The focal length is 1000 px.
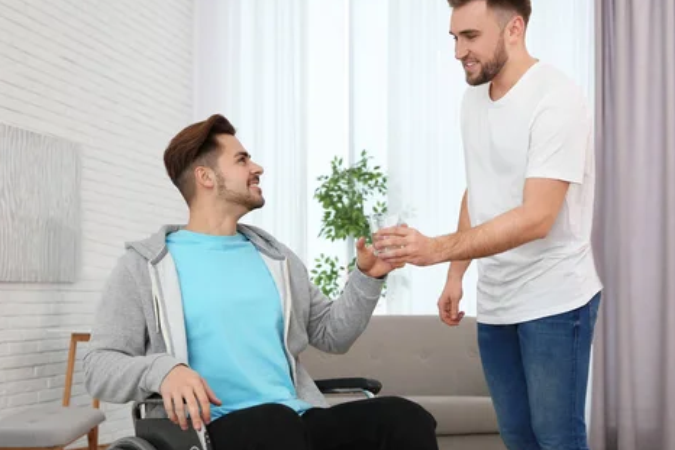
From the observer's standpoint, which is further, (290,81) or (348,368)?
(290,81)

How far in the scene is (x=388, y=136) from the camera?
19.1 ft

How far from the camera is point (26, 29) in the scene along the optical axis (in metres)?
4.17

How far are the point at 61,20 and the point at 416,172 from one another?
2.26 m

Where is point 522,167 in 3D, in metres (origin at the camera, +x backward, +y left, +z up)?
(-2.10, -0.39, 0.12)

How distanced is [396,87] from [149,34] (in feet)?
4.77

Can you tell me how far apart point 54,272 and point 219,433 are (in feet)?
9.03

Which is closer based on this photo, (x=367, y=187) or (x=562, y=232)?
(x=562, y=232)

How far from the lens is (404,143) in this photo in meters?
5.85

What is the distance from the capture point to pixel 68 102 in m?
4.51

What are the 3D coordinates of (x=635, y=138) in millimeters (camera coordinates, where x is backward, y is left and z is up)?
(-5386, -1596, 466)

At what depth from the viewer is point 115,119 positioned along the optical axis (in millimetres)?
4991

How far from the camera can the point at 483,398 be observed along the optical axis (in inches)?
160

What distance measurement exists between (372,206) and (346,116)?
0.60 metres

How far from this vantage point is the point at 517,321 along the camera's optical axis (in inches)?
82.8

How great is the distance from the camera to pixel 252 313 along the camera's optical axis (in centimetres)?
211

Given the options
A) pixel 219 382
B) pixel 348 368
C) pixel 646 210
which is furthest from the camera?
pixel 646 210

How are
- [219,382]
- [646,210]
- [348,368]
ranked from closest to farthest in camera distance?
[219,382] → [348,368] → [646,210]

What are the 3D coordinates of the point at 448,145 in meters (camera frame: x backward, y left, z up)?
(-5.82, -0.64, 0.46)

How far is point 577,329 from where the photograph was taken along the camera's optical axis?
2061 millimetres

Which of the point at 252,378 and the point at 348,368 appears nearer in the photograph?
the point at 252,378

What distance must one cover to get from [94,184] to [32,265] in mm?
719

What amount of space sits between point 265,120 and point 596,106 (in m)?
1.91
